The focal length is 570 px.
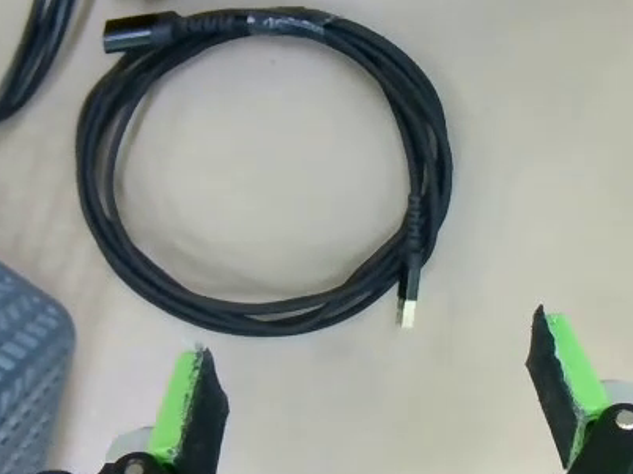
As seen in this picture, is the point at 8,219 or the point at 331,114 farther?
the point at 8,219

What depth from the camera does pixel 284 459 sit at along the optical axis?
300mm

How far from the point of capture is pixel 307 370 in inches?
11.16

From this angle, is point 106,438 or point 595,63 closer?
point 595,63

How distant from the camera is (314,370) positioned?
0.283 meters

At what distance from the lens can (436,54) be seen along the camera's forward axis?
0.239 m

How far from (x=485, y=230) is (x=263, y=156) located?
10.8 cm

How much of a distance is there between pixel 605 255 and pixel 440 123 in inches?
4.28

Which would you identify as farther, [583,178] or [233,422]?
[233,422]

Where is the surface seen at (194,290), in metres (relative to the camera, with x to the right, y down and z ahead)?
(-0.060, 0.027, 0.277)

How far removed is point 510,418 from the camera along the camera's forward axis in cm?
28.3

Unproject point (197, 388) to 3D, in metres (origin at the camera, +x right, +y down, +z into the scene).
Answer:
(-0.027, 0.034, 0.125)

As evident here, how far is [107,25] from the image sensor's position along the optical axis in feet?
0.718

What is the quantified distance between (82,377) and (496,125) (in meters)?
0.255

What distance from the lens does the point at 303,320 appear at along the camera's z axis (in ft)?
0.859

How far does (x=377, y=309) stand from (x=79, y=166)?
0.157 meters

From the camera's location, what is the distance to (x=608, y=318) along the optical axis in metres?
0.264

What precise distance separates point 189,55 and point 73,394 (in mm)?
199

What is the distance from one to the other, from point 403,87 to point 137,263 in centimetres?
14.4

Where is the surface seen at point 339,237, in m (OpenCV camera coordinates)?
(0.010, 0.000, 0.264)

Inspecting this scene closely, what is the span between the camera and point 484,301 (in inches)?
10.50

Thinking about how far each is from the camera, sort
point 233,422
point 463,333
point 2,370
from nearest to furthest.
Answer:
point 2,370 < point 463,333 < point 233,422

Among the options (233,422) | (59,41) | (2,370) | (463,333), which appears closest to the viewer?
(2,370)
